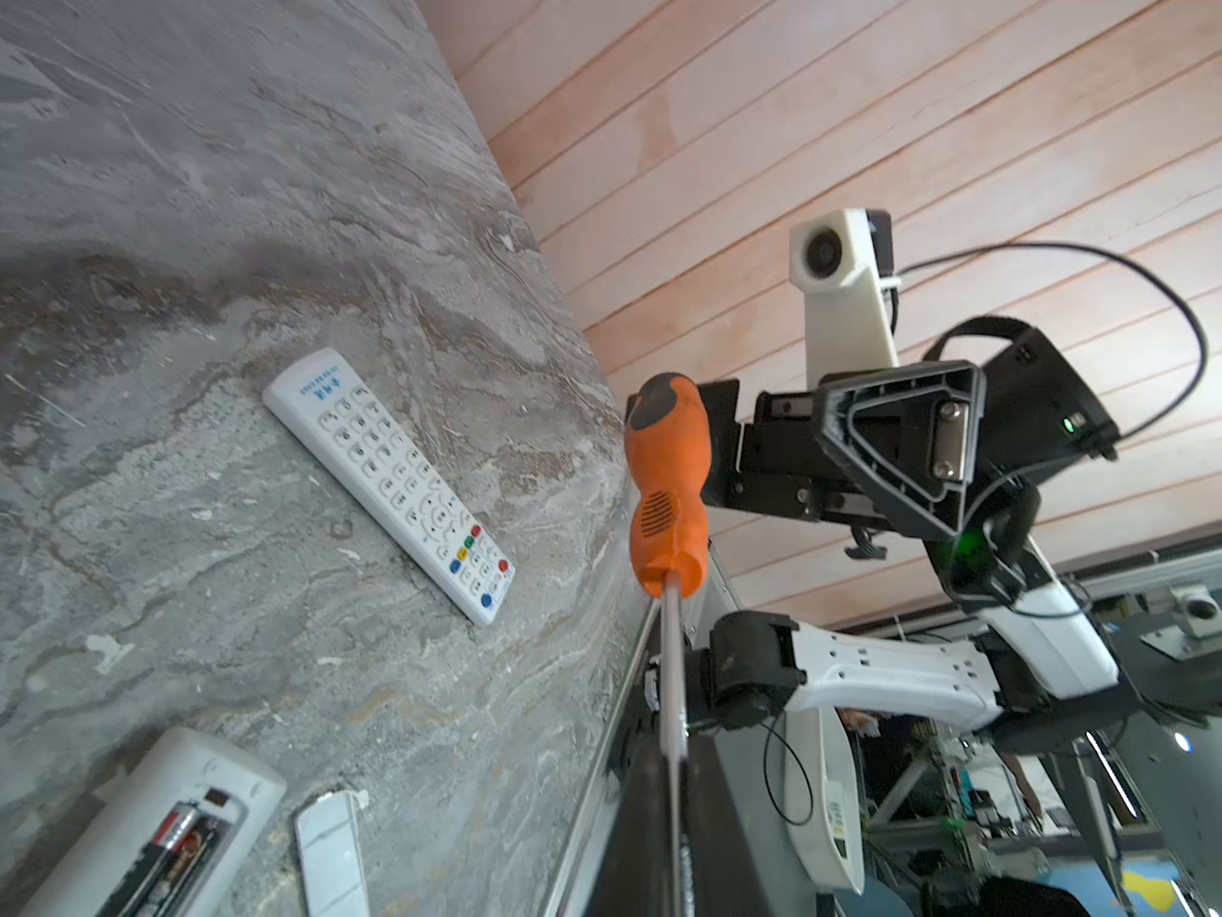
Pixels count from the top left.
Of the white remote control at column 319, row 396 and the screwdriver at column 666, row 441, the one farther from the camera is the white remote control.
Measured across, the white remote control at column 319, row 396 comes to 4.6 cm.
